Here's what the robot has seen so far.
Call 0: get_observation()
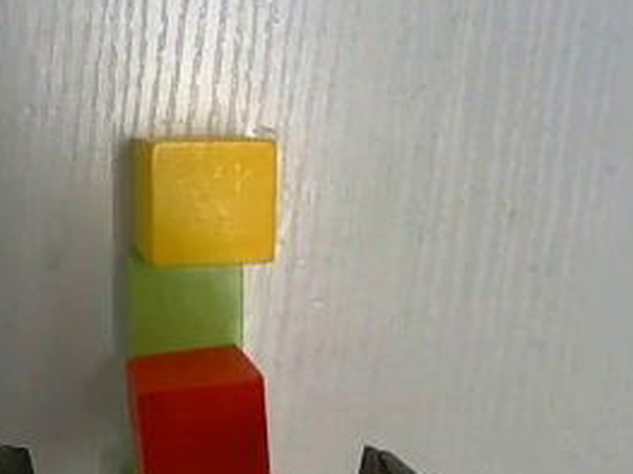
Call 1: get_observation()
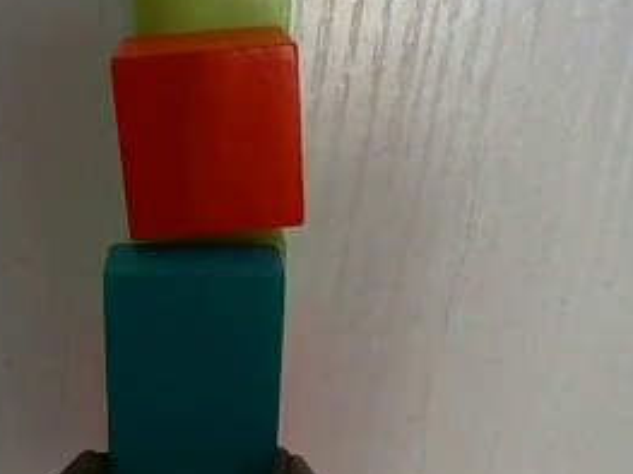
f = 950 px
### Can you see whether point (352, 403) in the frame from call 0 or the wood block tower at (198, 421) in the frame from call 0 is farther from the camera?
Point (352, 403) in the frame from call 0

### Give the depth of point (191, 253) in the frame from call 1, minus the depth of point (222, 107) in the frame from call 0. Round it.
-3 inches

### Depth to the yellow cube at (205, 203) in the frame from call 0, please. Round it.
7 inches

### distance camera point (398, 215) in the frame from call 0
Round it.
9 inches

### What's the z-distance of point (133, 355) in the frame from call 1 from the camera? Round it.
5 inches

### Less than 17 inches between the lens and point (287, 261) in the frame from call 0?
Yes

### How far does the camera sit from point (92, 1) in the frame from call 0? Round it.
8 inches

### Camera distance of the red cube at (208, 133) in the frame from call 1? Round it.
5 inches

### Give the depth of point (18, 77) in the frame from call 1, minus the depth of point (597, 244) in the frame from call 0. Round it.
-3 inches

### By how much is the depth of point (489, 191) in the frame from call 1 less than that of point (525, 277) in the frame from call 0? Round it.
2 inches

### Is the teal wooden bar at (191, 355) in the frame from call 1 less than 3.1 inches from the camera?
No

